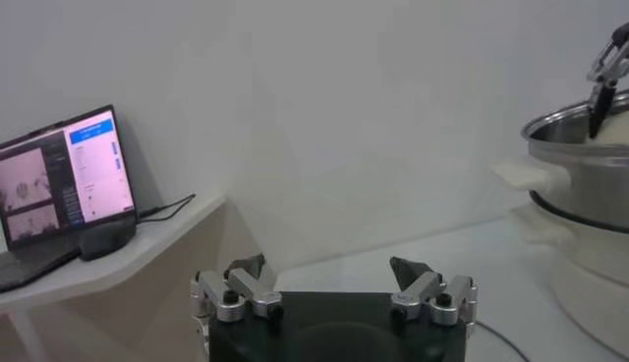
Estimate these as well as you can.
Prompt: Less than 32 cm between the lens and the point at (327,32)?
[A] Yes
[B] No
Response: B

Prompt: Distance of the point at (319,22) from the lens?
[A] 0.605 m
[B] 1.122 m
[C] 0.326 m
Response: A

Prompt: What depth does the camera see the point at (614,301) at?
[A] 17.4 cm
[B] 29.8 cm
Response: B

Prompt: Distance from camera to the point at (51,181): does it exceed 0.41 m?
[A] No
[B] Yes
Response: B

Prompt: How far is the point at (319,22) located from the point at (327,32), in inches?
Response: 1.0 in

